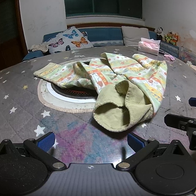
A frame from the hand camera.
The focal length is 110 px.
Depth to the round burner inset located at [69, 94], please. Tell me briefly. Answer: Close to 27.3 cm.
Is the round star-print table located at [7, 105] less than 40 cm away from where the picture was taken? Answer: yes
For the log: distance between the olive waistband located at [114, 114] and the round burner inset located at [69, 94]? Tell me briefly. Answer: approx 13.1 cm
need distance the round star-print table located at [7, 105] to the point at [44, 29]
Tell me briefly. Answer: Approximately 185.5 cm.
